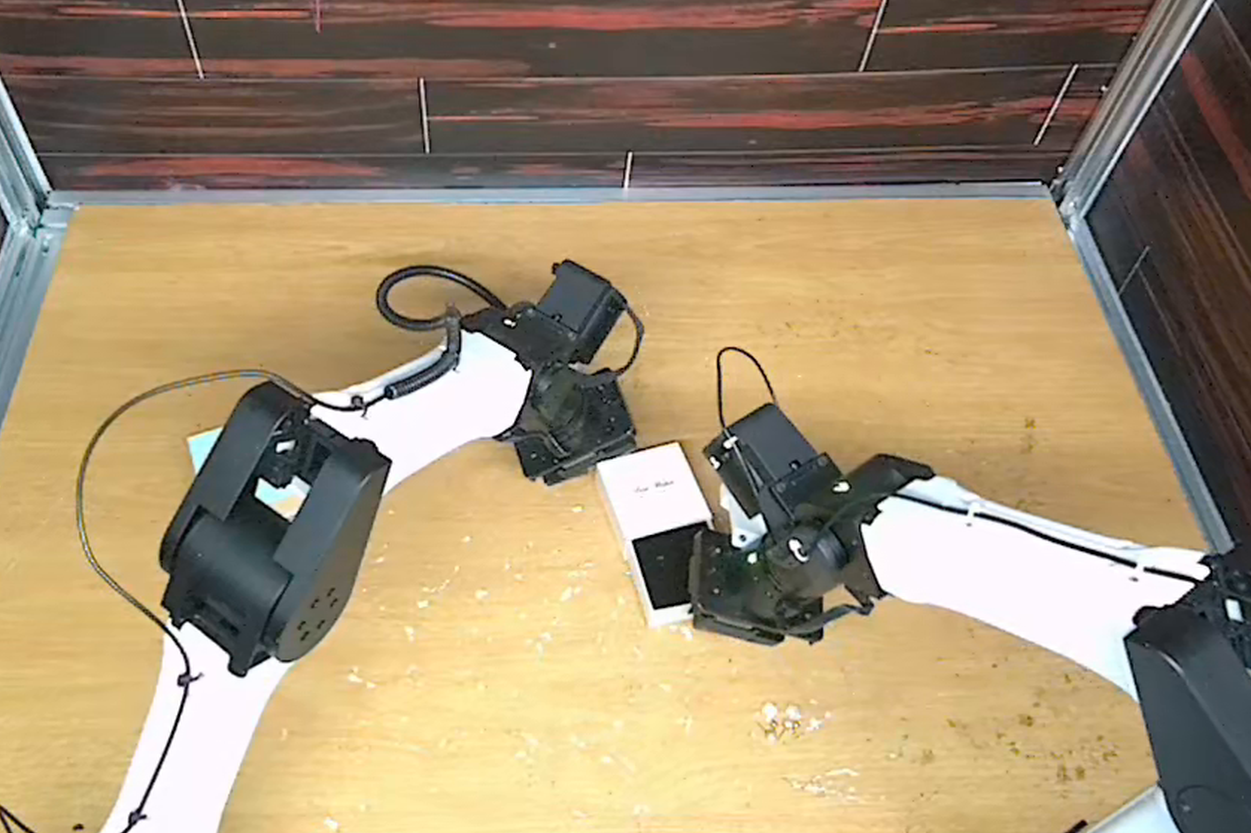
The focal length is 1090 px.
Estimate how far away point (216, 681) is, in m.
0.592
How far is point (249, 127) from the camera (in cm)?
117.1
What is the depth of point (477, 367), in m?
0.710
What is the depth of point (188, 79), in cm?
111.8
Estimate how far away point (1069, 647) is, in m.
0.534
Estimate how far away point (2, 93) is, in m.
1.142
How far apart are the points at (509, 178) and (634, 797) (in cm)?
67.5
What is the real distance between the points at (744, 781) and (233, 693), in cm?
44.2
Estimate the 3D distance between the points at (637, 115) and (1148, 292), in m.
0.560
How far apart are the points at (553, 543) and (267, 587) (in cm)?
43.4
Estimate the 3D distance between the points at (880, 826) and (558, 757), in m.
0.245
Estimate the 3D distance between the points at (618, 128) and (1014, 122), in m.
0.428
